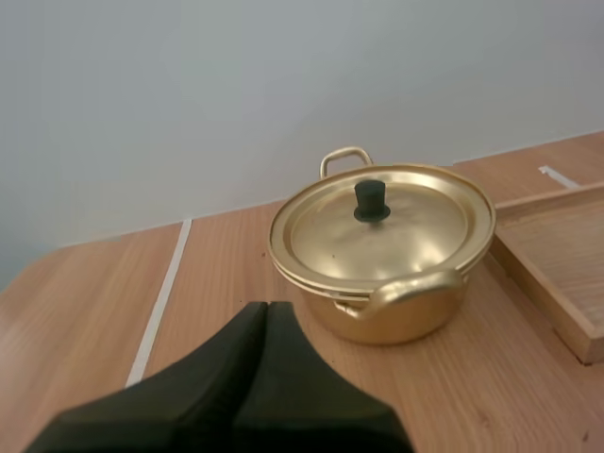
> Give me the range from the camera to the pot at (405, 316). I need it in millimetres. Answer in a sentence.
I'd estimate 236 mm.
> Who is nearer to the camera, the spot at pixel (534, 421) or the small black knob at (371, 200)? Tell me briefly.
Going with the spot at pixel (534, 421).
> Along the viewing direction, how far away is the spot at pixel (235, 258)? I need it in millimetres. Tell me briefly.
397 mm or so.
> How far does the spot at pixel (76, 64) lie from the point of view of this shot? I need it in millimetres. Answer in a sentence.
I'd say 382 mm.
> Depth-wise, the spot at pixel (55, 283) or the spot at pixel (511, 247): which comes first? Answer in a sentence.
The closer one is the spot at pixel (511, 247).
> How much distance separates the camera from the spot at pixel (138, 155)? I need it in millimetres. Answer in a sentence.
I'd say 443 mm.
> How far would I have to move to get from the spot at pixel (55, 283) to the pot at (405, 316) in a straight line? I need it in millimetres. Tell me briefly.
Best guess: 404 mm.
